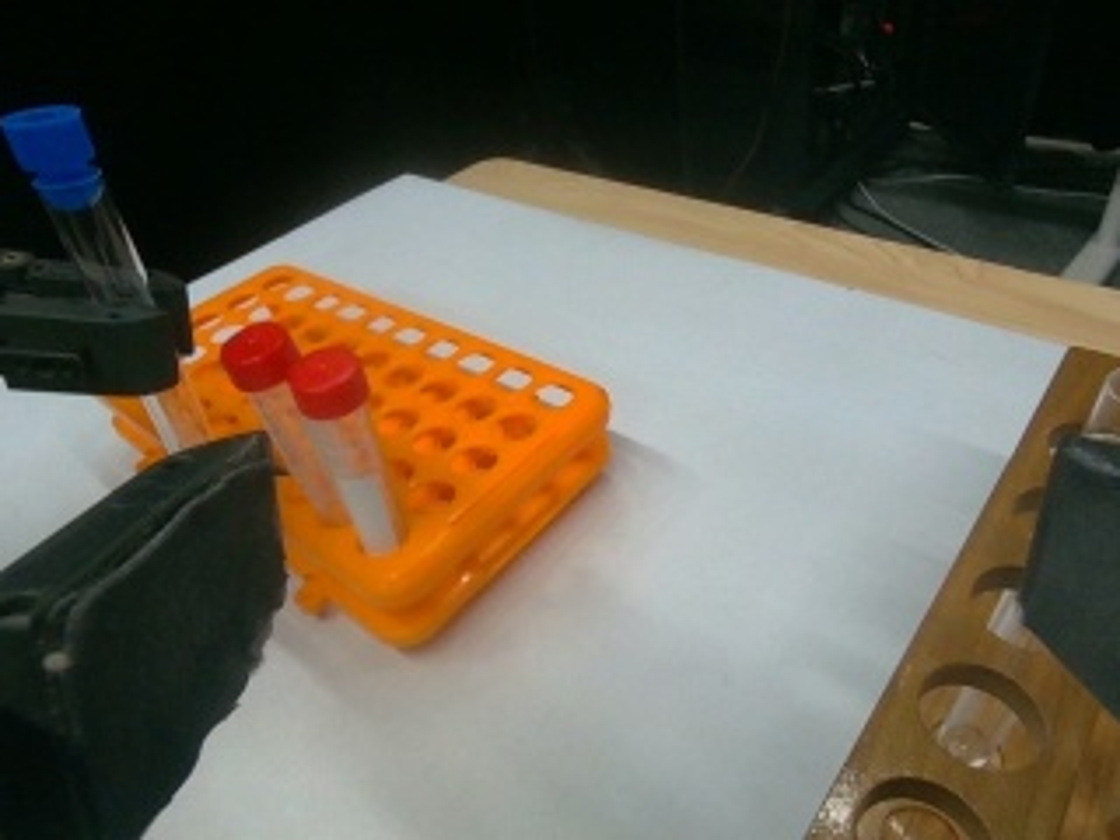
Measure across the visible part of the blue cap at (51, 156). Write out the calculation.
True size ≈ 1.5 cm
Endpoints: (27, 170), (89, 137)
Apparent size = sqrt((89 - 27)^2 + (170 - 137)^2) = 70 px
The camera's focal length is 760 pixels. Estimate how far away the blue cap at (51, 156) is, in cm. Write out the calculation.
Depth = focal length * true size / apparent size = 760 * 1.5 / 70 = 16.3 cm
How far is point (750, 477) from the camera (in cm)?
32.3
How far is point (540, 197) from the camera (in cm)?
62.1
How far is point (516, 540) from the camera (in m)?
0.291
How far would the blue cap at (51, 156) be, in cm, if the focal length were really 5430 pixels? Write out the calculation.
Depth = focal length * true size / apparent size = 5430 * 1.5 / 70 = 116.4 cm
